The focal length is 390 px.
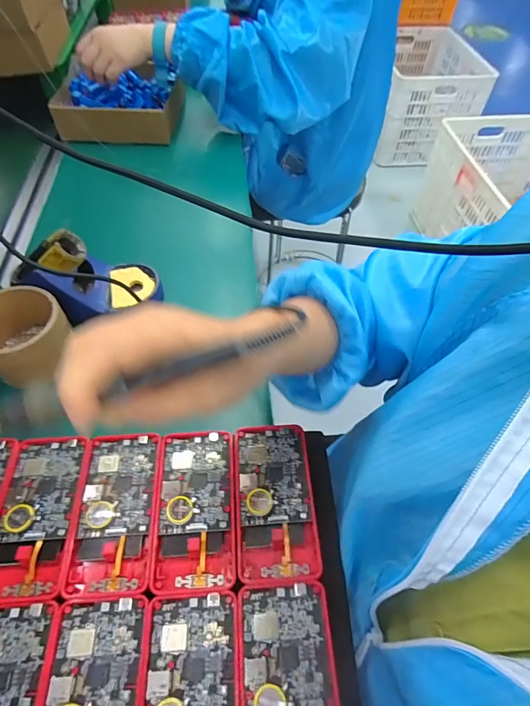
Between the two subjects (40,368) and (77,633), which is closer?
(77,633)

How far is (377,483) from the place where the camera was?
0.256 m

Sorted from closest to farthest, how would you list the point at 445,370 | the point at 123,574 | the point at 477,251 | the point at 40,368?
the point at 477,251 → the point at 445,370 → the point at 123,574 → the point at 40,368

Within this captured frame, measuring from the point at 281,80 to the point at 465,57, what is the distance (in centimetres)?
197.7

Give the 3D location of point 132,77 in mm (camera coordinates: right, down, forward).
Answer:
(-252, -523, 743)

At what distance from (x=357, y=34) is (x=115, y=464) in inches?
29.44

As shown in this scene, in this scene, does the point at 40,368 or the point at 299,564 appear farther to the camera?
the point at 40,368

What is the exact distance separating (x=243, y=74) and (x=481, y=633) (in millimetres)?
730

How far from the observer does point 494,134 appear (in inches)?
59.97

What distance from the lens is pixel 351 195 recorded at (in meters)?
1.053

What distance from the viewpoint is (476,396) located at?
224 millimetres

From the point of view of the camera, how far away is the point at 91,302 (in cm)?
42.9

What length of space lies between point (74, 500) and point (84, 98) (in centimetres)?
67.3

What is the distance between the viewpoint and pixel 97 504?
0.315 m

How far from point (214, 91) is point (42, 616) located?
71.4 cm

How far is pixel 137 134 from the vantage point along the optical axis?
2.152 ft

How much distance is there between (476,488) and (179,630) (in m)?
0.220

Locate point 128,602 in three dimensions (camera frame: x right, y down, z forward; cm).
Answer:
(-9.7, 17.7, 27.7)

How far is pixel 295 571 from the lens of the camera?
0.951 ft

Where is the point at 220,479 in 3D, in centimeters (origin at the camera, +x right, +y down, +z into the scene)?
(-3.8, 10.6, 32.8)

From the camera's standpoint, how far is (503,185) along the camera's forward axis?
1.716 metres

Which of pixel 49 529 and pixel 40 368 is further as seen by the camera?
pixel 40 368

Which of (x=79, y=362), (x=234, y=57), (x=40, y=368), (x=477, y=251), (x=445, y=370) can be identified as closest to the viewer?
(x=79, y=362)
